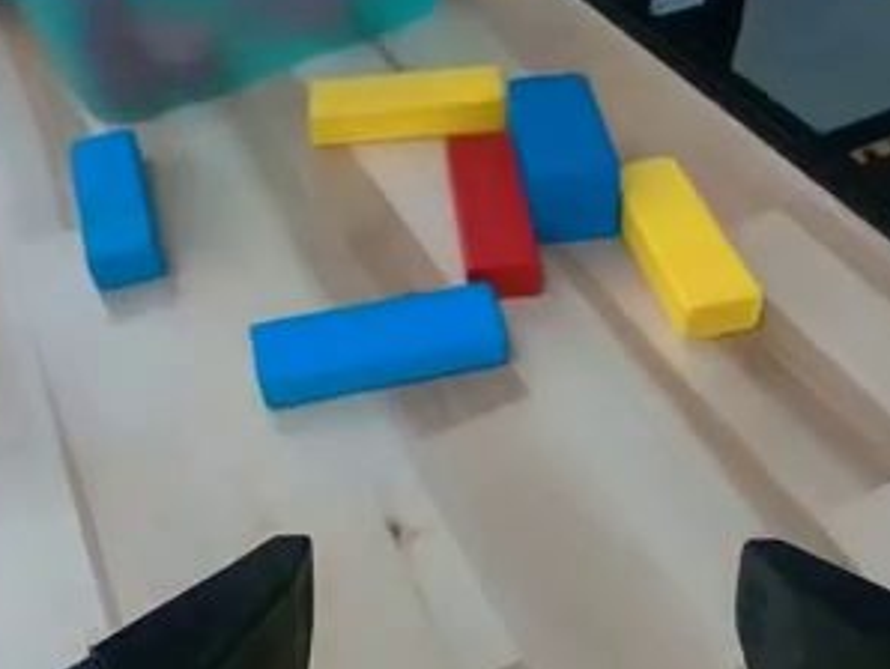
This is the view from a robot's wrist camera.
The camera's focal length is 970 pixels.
Length of the blue block at pixel column 428, row 335? Reply in plain English.
Roughly 0.073 m at its longest.
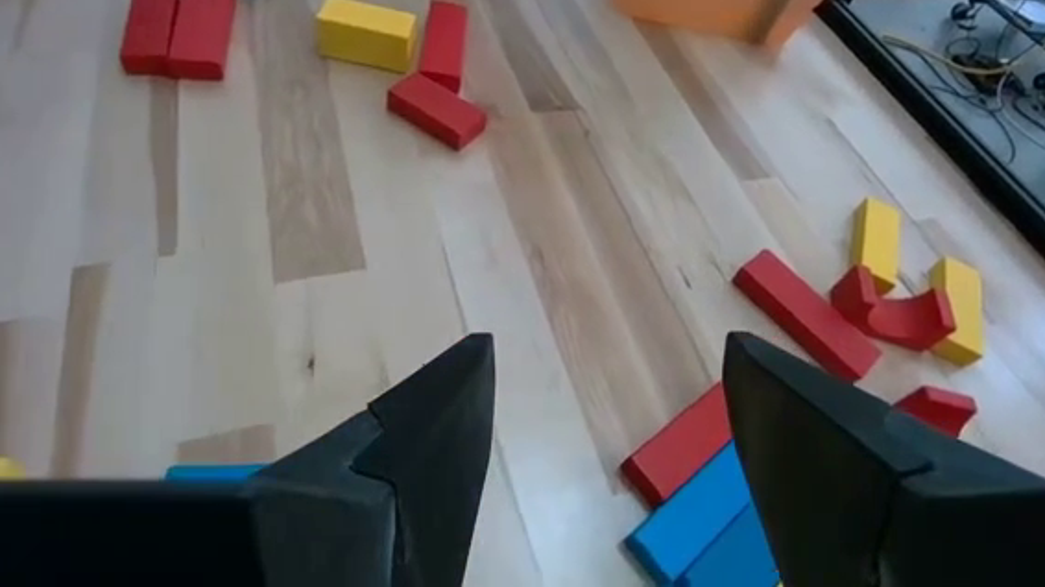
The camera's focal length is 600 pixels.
Length of the red block at pixel column 828, row 336? Reply in plain English.
Roughly 0.089 m at its longest.
